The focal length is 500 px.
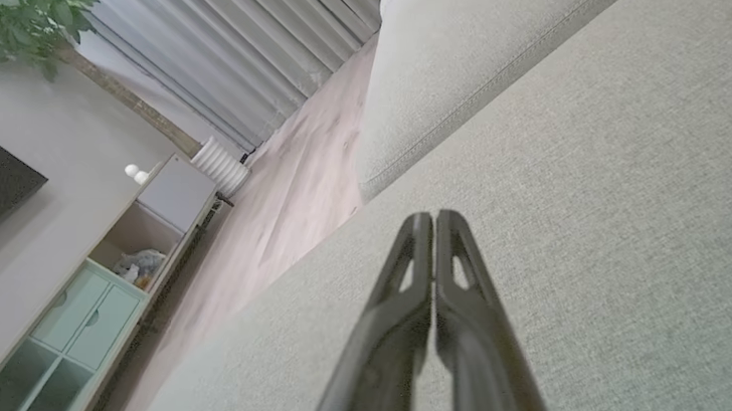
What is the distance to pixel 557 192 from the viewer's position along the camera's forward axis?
26.6cm

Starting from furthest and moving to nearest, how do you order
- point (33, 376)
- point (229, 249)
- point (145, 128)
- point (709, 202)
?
point (145, 128), point (229, 249), point (33, 376), point (709, 202)

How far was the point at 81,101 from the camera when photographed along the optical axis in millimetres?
3359

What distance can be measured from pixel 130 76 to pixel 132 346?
6.915 feet

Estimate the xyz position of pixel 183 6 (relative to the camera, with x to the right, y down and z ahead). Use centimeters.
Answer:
(-132.0, -145.5, 373.4)

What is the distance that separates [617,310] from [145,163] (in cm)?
357.8

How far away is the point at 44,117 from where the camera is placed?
3.107 metres

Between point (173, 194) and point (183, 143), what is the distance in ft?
2.166

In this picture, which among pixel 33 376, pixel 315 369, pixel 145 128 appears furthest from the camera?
pixel 145 128

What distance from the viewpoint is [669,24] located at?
0.291m

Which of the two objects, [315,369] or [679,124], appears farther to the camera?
[315,369]

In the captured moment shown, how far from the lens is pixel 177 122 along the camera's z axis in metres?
3.900

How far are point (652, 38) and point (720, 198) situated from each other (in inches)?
6.06

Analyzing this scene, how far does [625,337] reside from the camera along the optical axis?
18.6 cm

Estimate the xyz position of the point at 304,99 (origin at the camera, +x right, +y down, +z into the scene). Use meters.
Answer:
(-0.486, -0.849, 4.038)

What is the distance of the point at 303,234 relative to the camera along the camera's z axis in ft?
6.075

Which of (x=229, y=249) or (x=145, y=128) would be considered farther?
(x=145, y=128)

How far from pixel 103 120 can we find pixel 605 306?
145.88 inches

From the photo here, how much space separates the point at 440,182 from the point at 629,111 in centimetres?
16.1

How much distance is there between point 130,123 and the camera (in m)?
3.536

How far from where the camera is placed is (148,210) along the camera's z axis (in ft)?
9.209

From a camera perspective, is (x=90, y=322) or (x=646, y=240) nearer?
(x=646, y=240)

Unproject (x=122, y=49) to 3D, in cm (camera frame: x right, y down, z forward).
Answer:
(-183.3, -118.5, 393.9)
